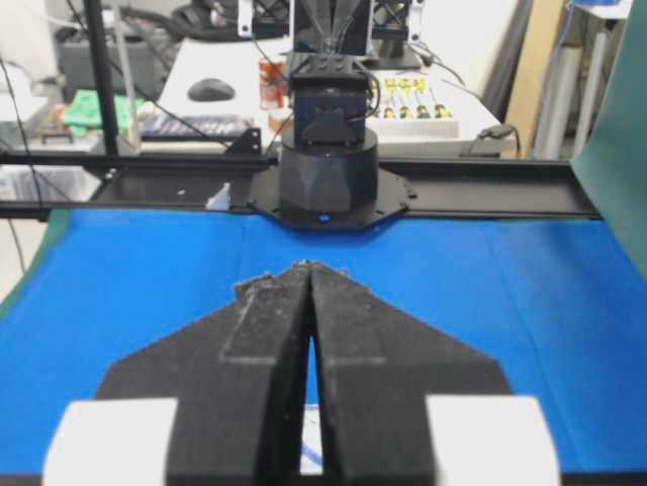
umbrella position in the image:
not in this picture
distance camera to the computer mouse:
128.2 cm
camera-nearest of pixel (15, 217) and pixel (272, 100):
pixel (15, 217)
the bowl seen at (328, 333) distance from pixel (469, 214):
no bowl in this image
